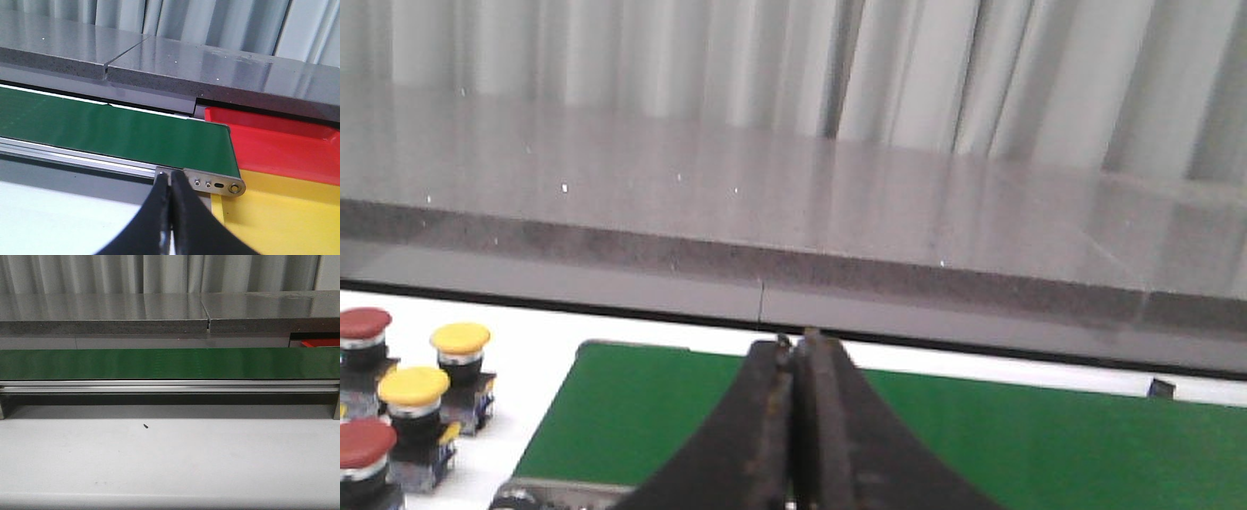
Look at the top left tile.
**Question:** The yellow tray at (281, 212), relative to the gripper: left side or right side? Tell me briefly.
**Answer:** Measured against the claw, the yellow tray at (281, 212) lies right.

